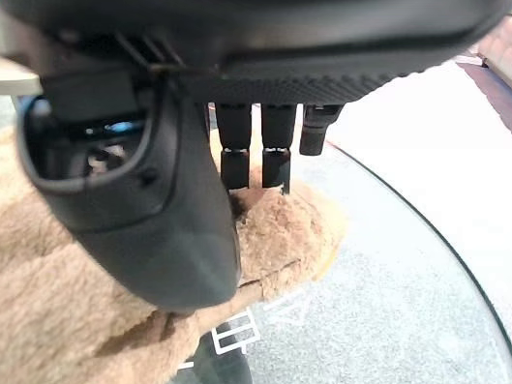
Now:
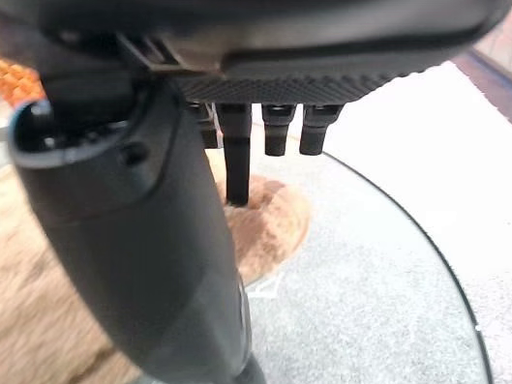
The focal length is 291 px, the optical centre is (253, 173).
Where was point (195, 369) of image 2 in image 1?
out of view
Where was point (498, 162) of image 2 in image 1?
[507, 187]
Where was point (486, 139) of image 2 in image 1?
[497, 162]
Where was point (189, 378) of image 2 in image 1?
out of view
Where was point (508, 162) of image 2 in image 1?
out of view
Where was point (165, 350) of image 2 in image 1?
out of view
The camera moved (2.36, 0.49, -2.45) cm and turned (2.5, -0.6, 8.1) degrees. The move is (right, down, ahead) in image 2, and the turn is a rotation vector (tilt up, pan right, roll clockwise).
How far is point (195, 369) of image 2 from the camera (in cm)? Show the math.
Same point in image 1: out of view, so can't triangulate
Depth by eye ≈ 10.5 cm
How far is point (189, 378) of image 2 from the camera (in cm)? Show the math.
Same point in image 1: out of view, so can't triangulate
Depth by eye ≈ 10.7 cm
